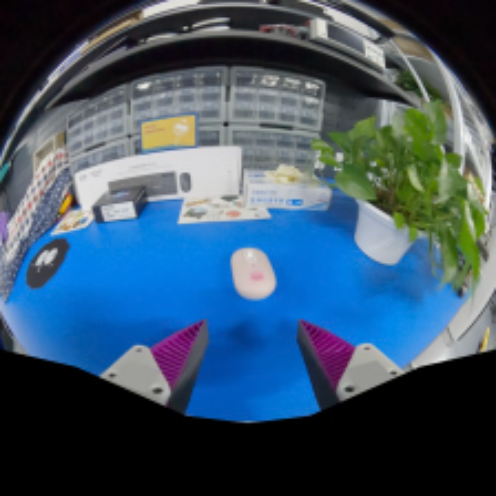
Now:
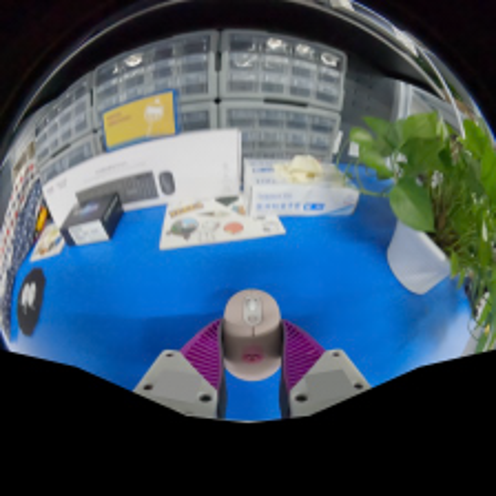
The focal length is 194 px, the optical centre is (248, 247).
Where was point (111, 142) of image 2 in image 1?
[146, 146]
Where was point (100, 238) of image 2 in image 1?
[129, 216]
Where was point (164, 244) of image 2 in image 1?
[181, 221]
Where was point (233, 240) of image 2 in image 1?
[233, 220]
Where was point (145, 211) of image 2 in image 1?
[165, 203]
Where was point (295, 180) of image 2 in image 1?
[279, 181]
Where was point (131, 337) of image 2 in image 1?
[151, 273]
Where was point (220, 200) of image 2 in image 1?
[224, 198]
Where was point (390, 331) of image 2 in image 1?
[355, 283]
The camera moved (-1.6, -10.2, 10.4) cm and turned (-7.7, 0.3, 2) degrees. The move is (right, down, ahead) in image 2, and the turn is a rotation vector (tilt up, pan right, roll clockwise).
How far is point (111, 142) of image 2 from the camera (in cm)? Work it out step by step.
In image 1: (146, 146)
Lens distortion: too large to triangulate
Depth by eye ≈ 25.2 cm
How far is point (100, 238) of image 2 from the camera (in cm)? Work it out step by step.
In image 1: (129, 216)
Lens distortion: too large to triangulate
Depth by eye ≈ 29.5 cm
